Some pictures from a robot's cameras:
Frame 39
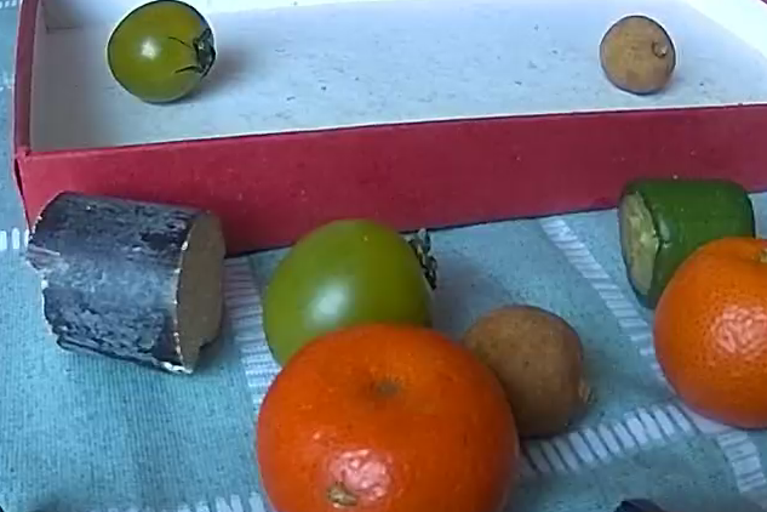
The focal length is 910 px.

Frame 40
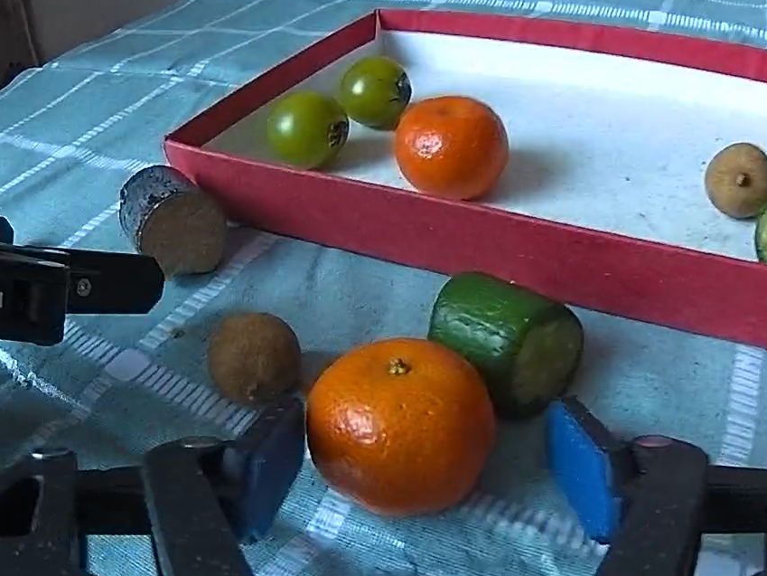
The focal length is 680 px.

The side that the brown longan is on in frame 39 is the right.
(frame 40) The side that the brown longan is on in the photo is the left.
